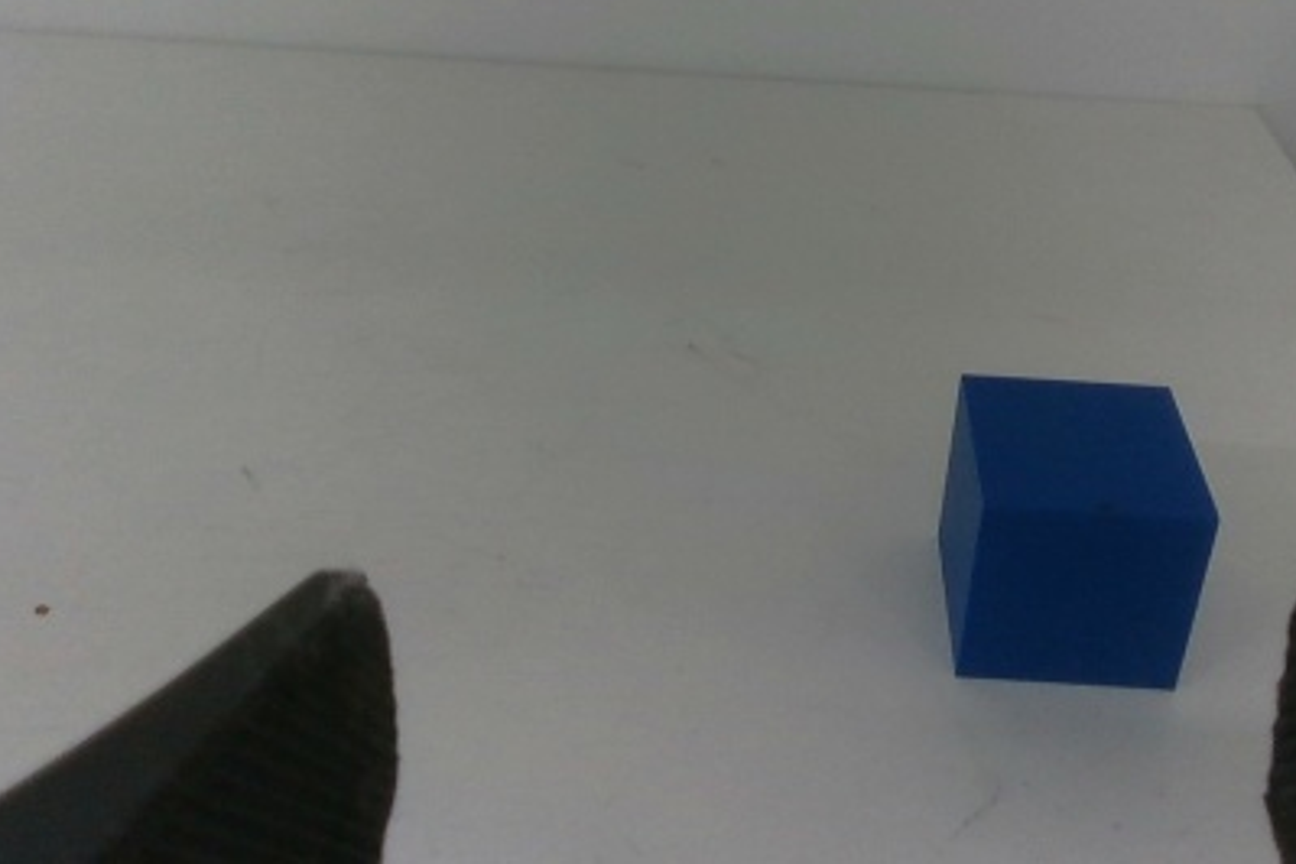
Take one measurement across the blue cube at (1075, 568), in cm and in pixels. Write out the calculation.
Physical size ≈ 6.9 cm
Edge pixels: (1069, 679), (1087, 384)
Size in the image = √((1087 − 1069)² + (679 − 384)²) = 296 px
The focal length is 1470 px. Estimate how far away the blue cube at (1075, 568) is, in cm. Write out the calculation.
Depth = focal length × physical size / size in the image = 1470 × 6.9 / 296 = 34.3 cm
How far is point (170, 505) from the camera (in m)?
0.374
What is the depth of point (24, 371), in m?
0.418
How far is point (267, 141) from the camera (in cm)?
55.8
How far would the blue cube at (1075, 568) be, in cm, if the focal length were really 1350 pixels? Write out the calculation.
Depth = focal length × physical size / size in the image = 1350 × 6.9 / 296 = 31.5 cm
